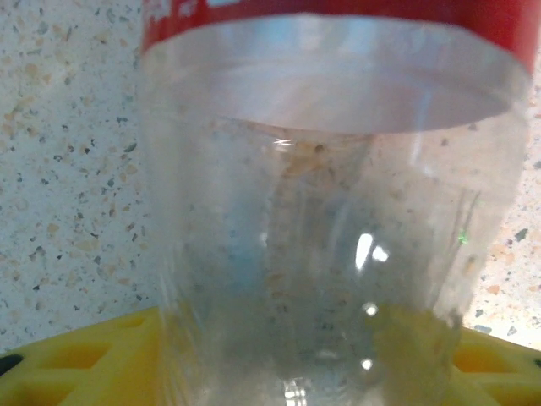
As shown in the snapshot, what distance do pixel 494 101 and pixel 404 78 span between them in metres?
0.025

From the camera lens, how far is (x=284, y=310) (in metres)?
0.091

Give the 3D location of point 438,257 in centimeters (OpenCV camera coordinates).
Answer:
(4.6, 1.5, 9.0)

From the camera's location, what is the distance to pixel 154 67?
96mm

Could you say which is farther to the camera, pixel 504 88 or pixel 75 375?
pixel 504 88

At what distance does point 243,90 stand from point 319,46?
25 mm

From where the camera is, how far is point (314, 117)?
92mm

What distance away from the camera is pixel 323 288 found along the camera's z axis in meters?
0.092

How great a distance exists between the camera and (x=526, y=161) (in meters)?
0.087

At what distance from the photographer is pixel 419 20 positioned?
0.292 feet

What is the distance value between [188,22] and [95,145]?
0.046 meters

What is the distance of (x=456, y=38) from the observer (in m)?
0.088

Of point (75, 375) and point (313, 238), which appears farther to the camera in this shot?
point (313, 238)

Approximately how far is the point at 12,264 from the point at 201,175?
0.070 metres

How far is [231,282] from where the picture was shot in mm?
94

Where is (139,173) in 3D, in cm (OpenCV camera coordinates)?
(-3.9, -0.9, 9.8)

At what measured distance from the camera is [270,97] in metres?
0.093

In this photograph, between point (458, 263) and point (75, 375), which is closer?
point (75, 375)

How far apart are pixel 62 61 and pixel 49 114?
1.7cm

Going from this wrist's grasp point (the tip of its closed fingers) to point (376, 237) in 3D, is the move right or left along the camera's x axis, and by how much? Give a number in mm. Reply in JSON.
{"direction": "right", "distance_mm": 29}

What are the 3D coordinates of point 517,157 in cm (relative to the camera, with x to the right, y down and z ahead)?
(6.7, -1.2, 8.8)

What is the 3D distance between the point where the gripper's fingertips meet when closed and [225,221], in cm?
3.2

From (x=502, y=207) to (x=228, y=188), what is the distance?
7.5 cm

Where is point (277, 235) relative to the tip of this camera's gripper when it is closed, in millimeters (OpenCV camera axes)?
(1, -25, 0)
